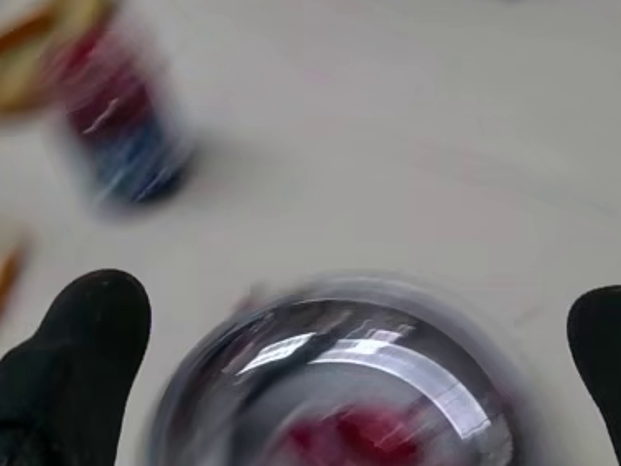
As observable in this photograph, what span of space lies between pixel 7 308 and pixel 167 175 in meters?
0.106

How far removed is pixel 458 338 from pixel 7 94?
1.060ft

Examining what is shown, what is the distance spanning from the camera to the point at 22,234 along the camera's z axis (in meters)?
0.345

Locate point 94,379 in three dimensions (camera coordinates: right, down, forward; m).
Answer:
(-0.027, 0.019, 0.080)

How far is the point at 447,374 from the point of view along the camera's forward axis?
239 mm

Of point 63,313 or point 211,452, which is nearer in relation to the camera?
point 63,313

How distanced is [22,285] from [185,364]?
0.117m

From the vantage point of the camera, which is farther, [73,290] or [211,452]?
[211,452]

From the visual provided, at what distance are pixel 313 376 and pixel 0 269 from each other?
0.174 metres

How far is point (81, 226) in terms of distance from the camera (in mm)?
344

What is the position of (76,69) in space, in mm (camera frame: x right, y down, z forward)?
(-110, -76, 306)

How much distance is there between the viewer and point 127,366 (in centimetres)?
9.5

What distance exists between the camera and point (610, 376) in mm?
92

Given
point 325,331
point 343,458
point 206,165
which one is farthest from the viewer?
point 206,165

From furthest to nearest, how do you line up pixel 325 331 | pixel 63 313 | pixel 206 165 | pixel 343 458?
pixel 206 165, pixel 325 331, pixel 343 458, pixel 63 313

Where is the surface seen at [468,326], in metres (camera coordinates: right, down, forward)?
(0.059, 0.035, 0.244)

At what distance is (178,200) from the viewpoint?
1.148 ft

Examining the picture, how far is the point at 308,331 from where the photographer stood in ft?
0.886

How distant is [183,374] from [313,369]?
5.3 cm

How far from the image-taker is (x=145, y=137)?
33.2 centimetres

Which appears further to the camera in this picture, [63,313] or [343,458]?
[343,458]

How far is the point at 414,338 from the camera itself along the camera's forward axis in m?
0.252

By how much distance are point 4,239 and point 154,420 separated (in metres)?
0.160
